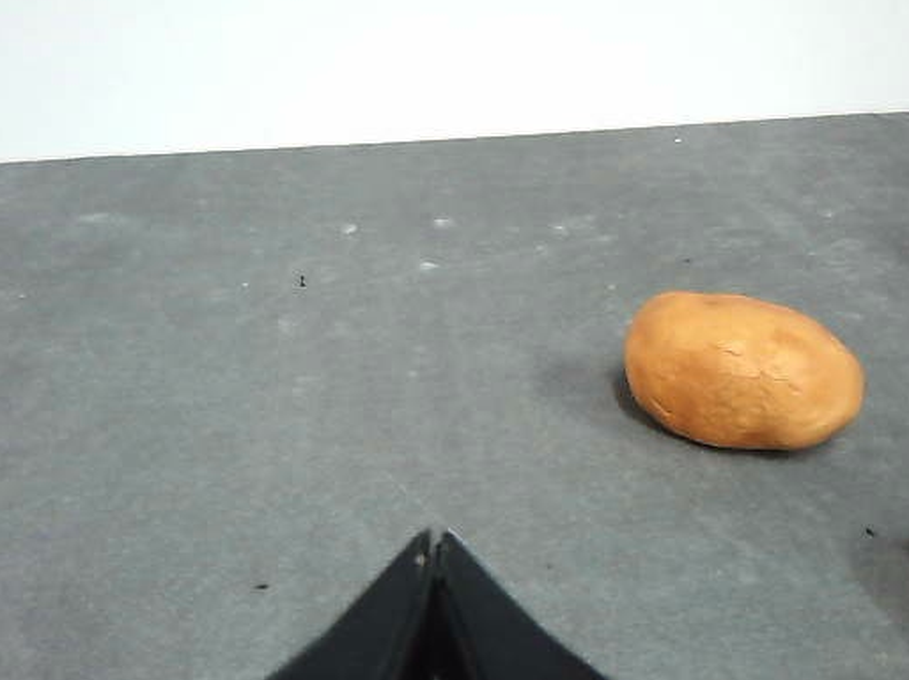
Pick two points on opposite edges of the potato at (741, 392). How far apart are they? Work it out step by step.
Real size ≈ 6.2 cm
Opposite edges: (737, 449), (750, 297)
Apparent size = sqrt((750 - 737)^2 + (449 - 297)^2) = 153 px
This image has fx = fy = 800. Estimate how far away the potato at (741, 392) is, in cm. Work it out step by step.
Distance from the camera = focal length * real size / apparent size = 800 * 6.2 / 153 = 32.4 cm
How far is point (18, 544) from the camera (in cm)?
29.7
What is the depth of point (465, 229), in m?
0.535
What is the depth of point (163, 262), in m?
0.504
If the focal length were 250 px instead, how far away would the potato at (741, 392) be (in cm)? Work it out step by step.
Distance from the camera = focal length * real size / apparent size = 250 * 6.2 / 153 = 10.1 cm
